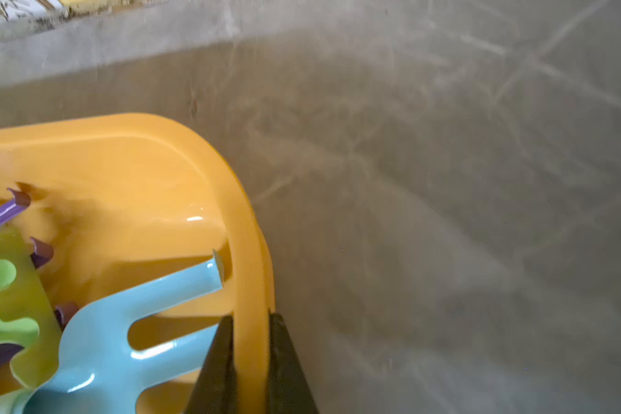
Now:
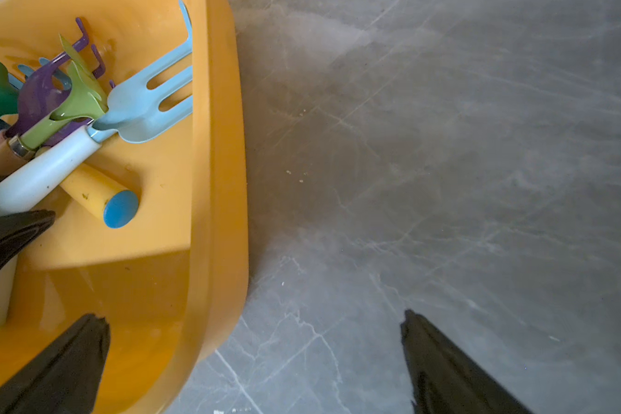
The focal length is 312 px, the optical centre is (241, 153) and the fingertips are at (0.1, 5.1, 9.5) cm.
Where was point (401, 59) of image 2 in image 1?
[566, 345]
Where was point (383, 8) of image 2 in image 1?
[538, 237]
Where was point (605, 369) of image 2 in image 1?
out of view
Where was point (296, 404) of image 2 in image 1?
out of view
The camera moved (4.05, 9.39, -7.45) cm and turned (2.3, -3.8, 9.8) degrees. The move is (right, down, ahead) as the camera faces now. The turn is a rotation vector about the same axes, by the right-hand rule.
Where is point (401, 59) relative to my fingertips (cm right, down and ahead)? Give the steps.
Match in image 1: (566, 345)
Lens distortion: small
Corrected for the turn = (566, 345) rotated by (-2.3, 3.8, -9.8) degrees = (654, 312)
Disparity in x = 654 - 401 = 253 px
Pixels from centre = 654 - 241 = 413 px
Depth = (focal length · move right - pixels from centre · move ahead) / disparity = (312 · 4.05 - 413 · (-7.45)) / 253 = (1263.6 - (-3076.85)) / 253 = 4340.45 / 253 = 17.2 cm
Right of the camera ≈ 8.8 cm
Down from the camera ≈ -4.8 cm
From the fingertips = (right, down, depth) - fingertips = (8.8, -4.8, 17.2) - (0.1, 5.1, 9.5) = (8.7, -9.9, 7.7) cm
Would the fingertips close on that exact spot? no
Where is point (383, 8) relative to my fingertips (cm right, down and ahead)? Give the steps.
Match in image 1: (538, 237)
Lens distortion: small
Corrected for the turn = (538, 237) rotated by (-2.3, 3.8, -9.8) degrees = (595, 199)
Disparity in x = 595 - 383 = 212 px
Pixels from centre = 595 - 241 = 354 px
Depth = (focal length · move right - pixels from centre · move ahead) / disparity = (312 · 4.05 - 354 · (-7.45)) / 212 = (1263.6 - (-2637.3)) / 212 = 3900.9 / 212 = 18.4 cm
Right of the camera ≈ 8.4 cm
Down from the camera ≈ -8.0 cm
From the fingertips = (right, down, depth) - fingertips = (8.4, -8.0, 18.4) - (0.1, 5.1, 9.5) = (8.3, -13.1, 8.9) cm
Would the fingertips close on that exact spot? no
